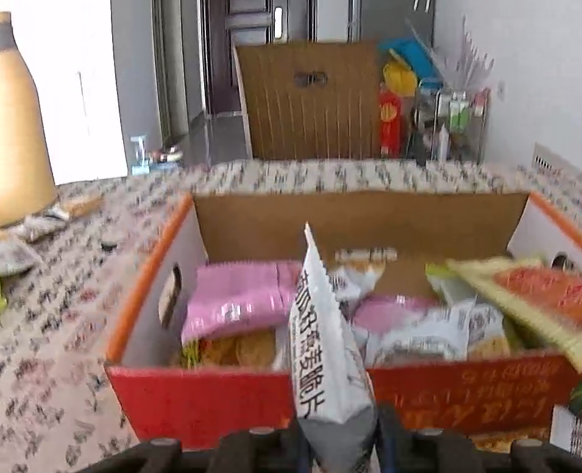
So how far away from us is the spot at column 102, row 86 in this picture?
I'd estimate 253.5 centimeters.
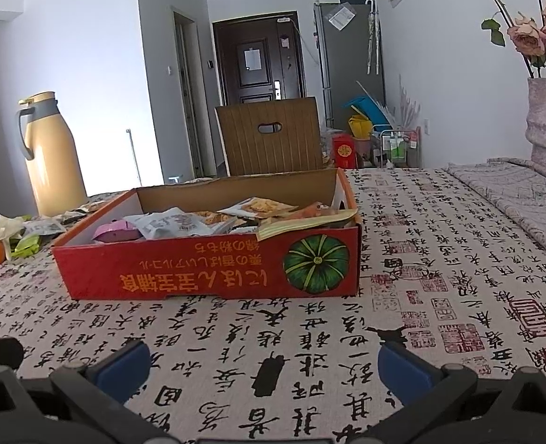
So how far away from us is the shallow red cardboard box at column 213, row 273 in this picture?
I'd estimate 31.9 centimeters.
